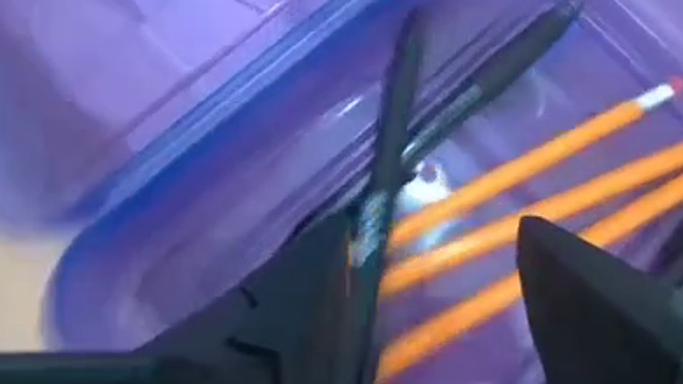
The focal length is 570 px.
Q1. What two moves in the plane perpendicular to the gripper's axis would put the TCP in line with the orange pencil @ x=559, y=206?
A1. Shift 4.6 centimeters right and 2.9 centimeters down.

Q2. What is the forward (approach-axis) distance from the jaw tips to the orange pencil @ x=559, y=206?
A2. About 6.9 centimeters, forward only.

